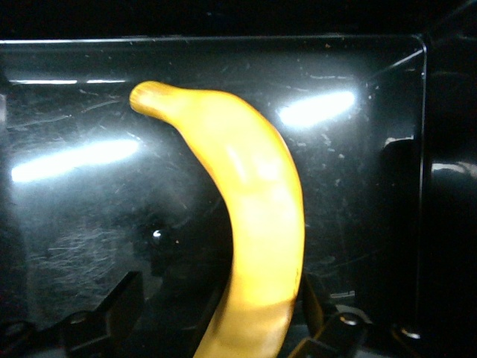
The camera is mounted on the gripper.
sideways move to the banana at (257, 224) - 2 cm right
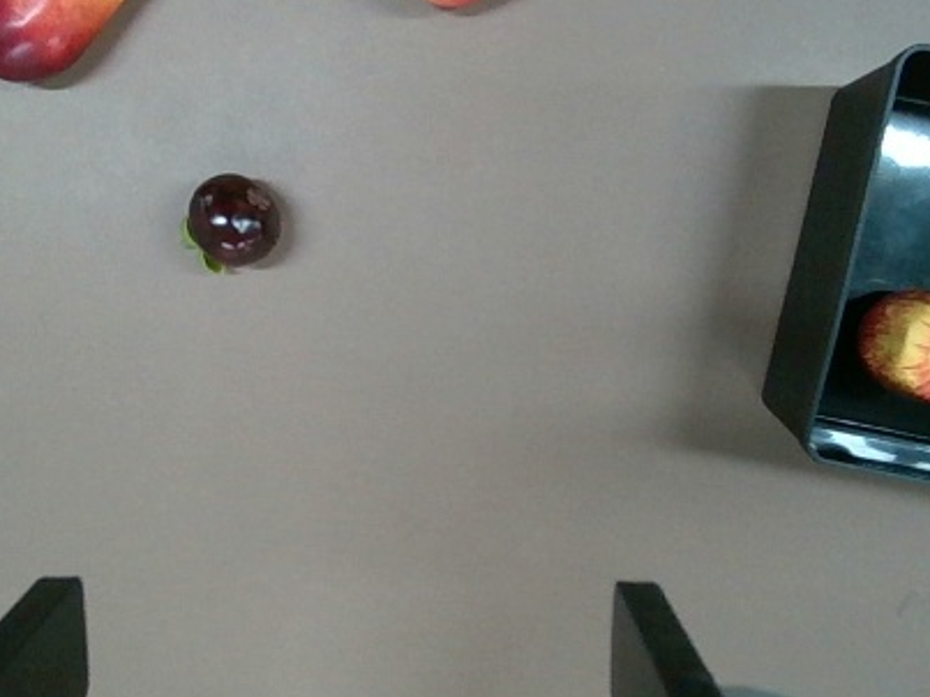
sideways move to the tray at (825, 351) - 25 cm right
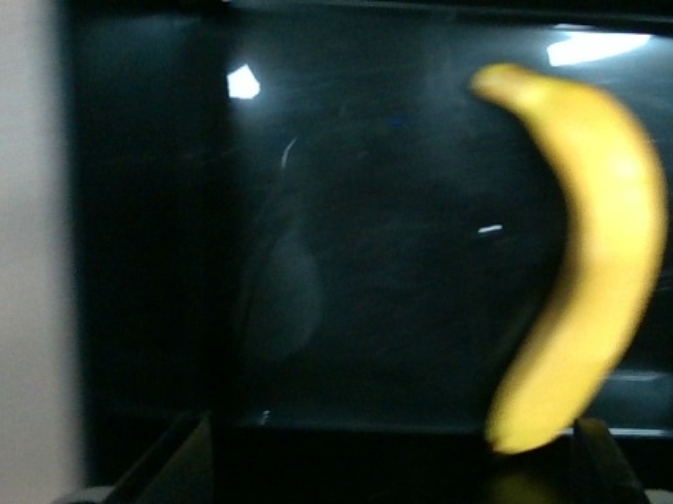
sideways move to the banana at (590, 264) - 8 cm right
